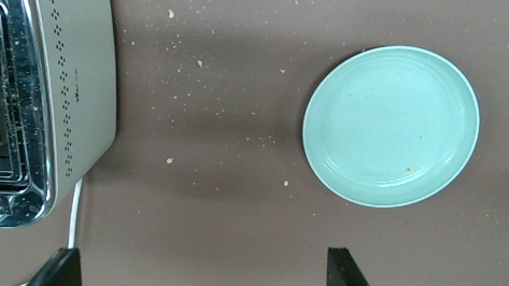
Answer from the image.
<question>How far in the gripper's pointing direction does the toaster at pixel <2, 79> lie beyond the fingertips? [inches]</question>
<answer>Close to 6.7 in.</answer>
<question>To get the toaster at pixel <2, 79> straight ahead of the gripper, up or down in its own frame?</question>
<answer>Shift up.</answer>
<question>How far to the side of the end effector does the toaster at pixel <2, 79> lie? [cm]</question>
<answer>Maybe 17.1 cm to the left.</answer>
